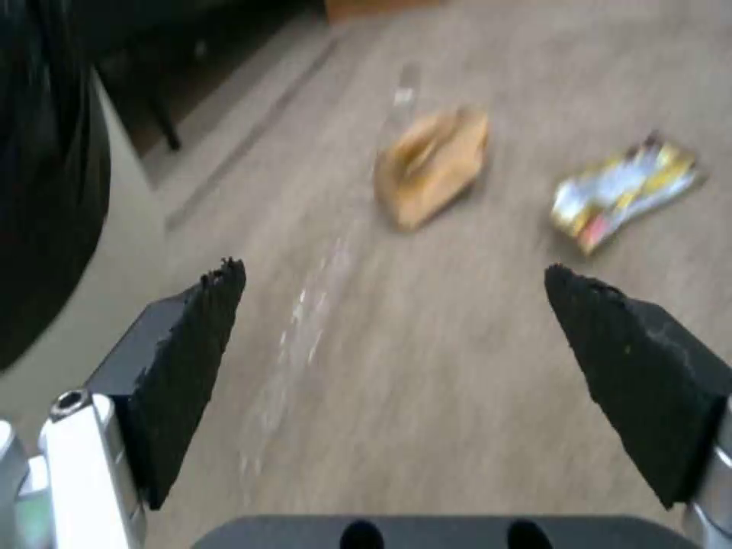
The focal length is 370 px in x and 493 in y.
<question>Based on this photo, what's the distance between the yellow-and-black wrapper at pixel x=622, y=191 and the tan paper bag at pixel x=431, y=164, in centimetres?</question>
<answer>~22.3 cm.</answer>
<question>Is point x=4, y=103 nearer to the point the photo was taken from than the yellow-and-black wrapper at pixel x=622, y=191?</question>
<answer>Yes.</answer>
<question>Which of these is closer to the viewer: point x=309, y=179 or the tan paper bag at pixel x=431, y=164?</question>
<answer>The tan paper bag at pixel x=431, y=164.</answer>
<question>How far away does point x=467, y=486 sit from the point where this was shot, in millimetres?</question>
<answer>~292 mm.</answer>
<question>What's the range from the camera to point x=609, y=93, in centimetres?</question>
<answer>~57.3 cm.</answer>
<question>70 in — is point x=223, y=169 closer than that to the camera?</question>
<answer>Yes.</answer>
